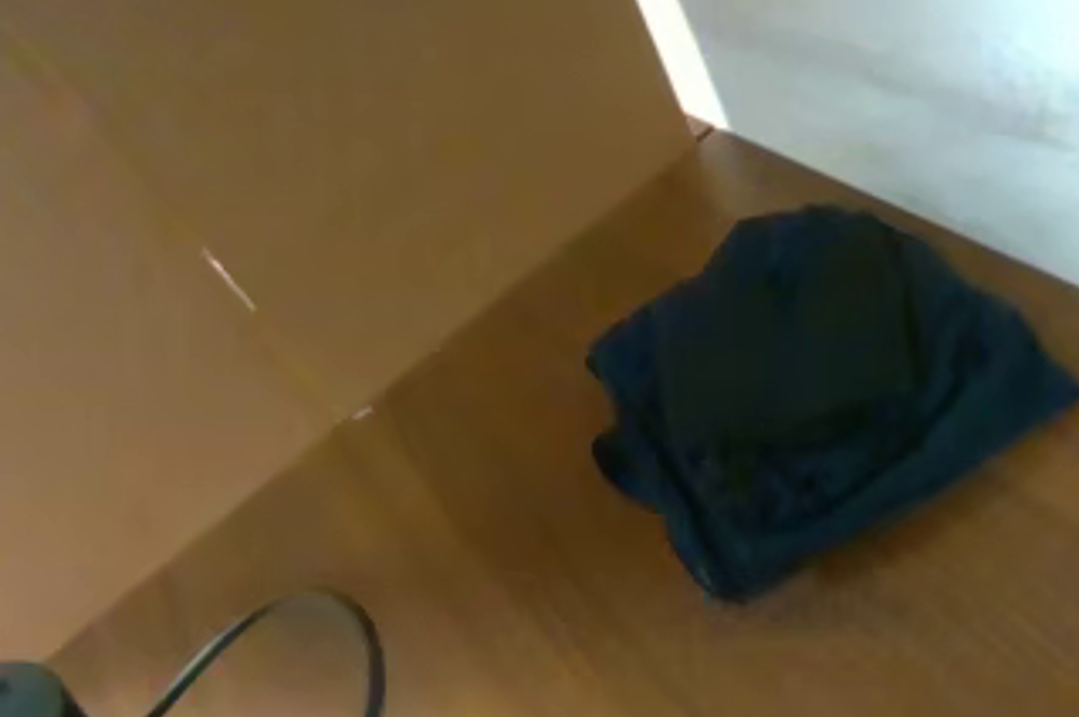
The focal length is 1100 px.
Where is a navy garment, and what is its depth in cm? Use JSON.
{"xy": [827, 373], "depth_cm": 71.8}
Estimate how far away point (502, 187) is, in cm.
95.6
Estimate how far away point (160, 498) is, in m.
0.904
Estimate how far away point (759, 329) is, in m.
0.766
